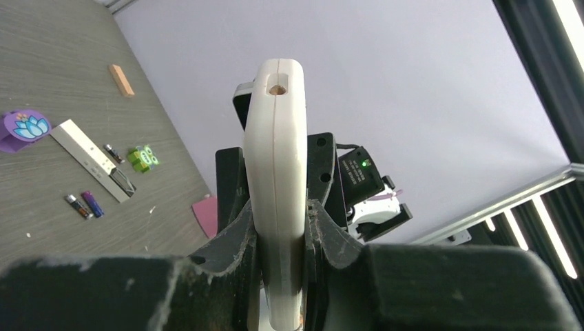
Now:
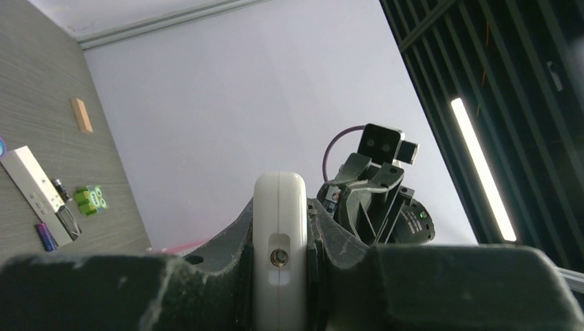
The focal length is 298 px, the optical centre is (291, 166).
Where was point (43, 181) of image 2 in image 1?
[91, 149]
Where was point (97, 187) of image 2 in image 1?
[146, 147]
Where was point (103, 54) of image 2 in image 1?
[131, 13]
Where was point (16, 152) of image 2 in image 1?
[62, 126]
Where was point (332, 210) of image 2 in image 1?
moved
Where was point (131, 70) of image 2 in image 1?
[160, 24]
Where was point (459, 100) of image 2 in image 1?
out of view
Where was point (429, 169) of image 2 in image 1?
[500, 79]
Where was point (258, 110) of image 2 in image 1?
[291, 42]
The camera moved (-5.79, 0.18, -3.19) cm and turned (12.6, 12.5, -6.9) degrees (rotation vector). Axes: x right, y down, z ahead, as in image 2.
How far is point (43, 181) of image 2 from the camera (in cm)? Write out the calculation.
Same point in image 1: (91, 149)
Lens distortion: small
Corrected for the turn = (91, 149) rotated by (-12.6, -12.5, 6.9) degrees = (-22, 185)
Parallax in x = -22 − 43 = -65 px
Pixels from centre = -22 − 291 = -313 px
Depth = (focal length × move right − pixels from centre × move ahead) ÷ parallax = (298 × (-5.79) − (-313) × (-3.19)) ÷ (-65) = (-1725.42 − 998.47) ÷ (-65) = -2723.89 ÷ (-65) = 41.9 cm
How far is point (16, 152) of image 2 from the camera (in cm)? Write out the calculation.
Same point in image 1: (62, 126)
Lens distortion: small
Corrected for the turn = (62, 126) rotated by (-12.6, -12.5, 6.9) degrees = (-54, 153)
Parallax in x = -54 − 16 = -70 px
Pixels from centre = -54 − 291 = -345 px
Depth = (focal length × move right − pixels from centre × move ahead) ÷ parallax = (298 × (-5.79) − (-345) × (-3.19)) ÷ (-70) = (-1725.42 − 1100.55) ÷ (-70) = -2825.97 ÷ (-70) = 40.4 cm
